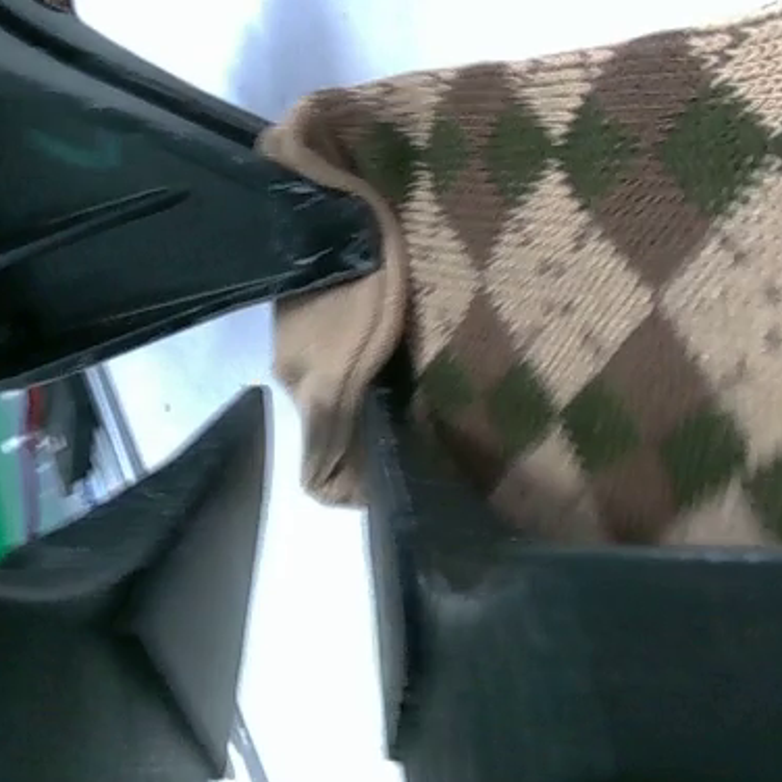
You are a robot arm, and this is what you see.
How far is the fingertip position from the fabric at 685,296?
7.4 centimeters, roughly.
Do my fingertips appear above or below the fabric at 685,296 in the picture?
In the picture, the fingertips are below the fabric at 685,296.
